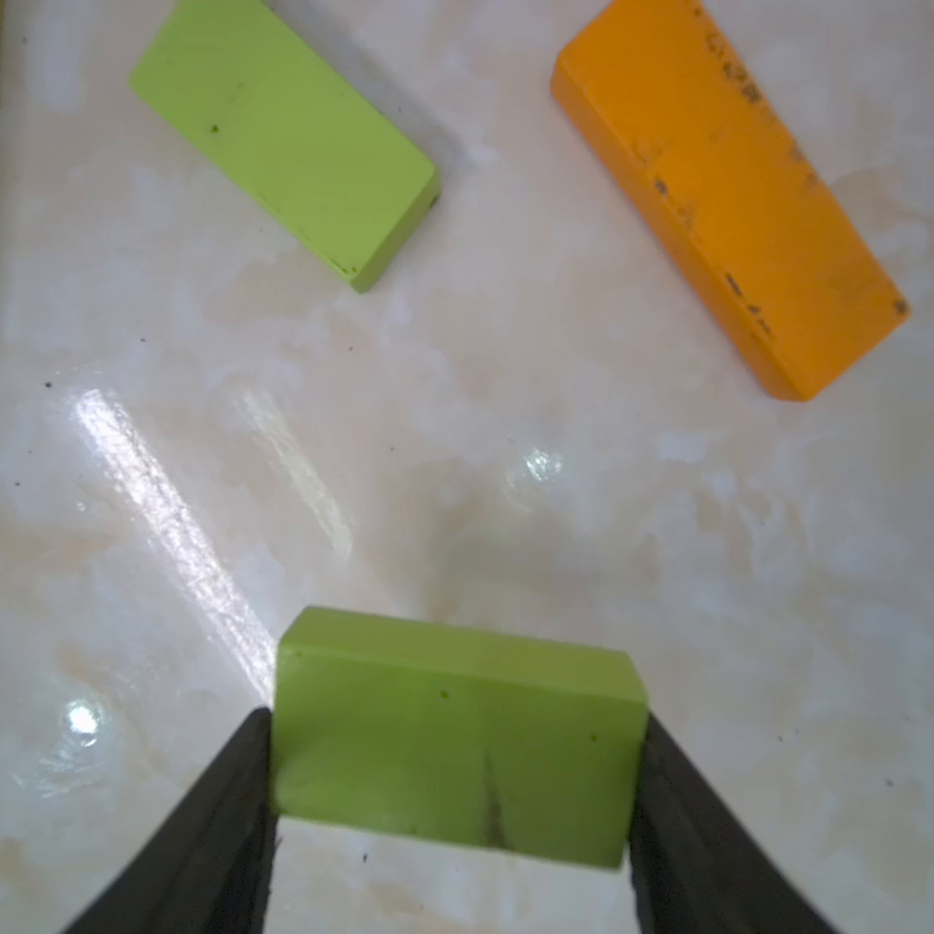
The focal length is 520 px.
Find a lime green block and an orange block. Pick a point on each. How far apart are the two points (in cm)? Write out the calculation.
Lime green block: pixel (230, 75), depth ≈ 10.8 cm
Orange block: pixel (661, 99), depth ≈ 10.8 cm
Gap in the image plane ≈ 8.9 cm
Depth gap = 10.8 - 10.8 = 0.0 cm
Total distance = √(gap in the image plane² + depth gap²) = √(8.9² + 0.0²) = 8.9 cm
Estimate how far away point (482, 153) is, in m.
0.122
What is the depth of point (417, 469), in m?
0.129
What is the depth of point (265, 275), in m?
0.125
